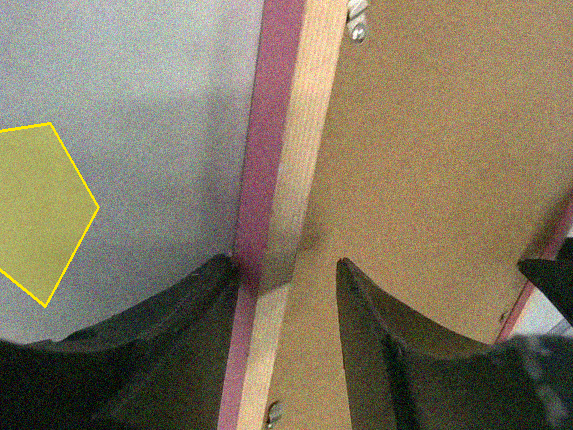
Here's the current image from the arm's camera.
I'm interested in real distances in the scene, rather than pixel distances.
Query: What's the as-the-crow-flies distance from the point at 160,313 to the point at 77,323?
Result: 2.2 inches
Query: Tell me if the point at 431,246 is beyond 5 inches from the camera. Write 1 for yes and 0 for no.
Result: 1
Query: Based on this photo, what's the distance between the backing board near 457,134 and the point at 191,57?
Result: 5.6 inches
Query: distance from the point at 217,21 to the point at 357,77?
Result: 2.2 inches
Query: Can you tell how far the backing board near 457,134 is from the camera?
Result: 7.7 inches
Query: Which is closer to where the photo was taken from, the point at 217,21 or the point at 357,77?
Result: The point at 217,21
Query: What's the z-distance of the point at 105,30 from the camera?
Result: 3.7 inches
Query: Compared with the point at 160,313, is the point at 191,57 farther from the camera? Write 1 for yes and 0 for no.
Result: 1
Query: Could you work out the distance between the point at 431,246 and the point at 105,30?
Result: 7.8 inches
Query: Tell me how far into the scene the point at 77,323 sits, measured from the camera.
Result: 5.0 inches
